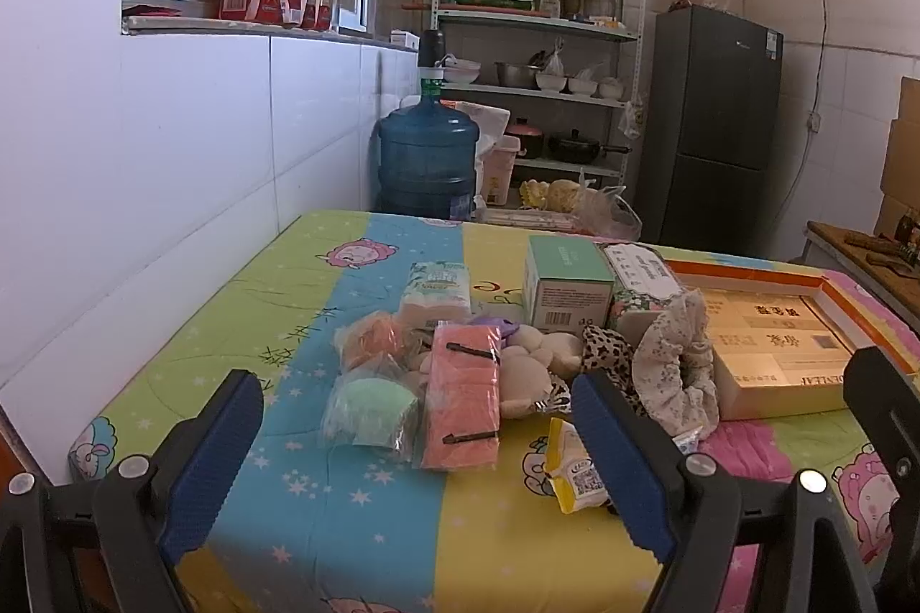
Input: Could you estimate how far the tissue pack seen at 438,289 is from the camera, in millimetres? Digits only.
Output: 341
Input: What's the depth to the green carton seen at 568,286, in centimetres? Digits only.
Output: 33.5
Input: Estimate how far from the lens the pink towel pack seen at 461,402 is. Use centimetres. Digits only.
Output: 25.3
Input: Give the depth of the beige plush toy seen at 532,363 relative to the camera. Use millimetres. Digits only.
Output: 280
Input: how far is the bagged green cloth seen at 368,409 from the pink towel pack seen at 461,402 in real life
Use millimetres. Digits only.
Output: 56
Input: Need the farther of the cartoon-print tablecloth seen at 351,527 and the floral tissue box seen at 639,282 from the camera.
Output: floral tissue box
